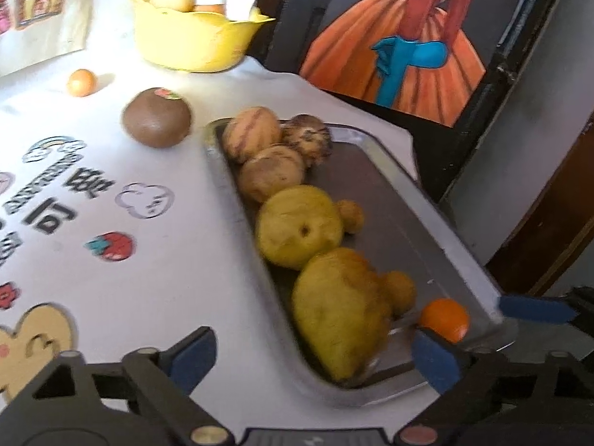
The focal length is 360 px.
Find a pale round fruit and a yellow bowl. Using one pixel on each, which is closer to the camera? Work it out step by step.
Pale round fruit: pixel (277, 168), depth ≈ 25.7 cm
Yellow bowl: pixel (191, 40), depth ≈ 38.4 cm
Comparison: 25.7 < 38.4
Closer to the camera: pale round fruit
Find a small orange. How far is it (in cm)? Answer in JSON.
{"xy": [445, 316], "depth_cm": 21.8}
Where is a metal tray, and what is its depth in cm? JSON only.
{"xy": [405, 234], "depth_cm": 31.0}
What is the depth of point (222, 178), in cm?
27.2
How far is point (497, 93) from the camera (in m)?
1.07
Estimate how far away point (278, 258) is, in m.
0.21
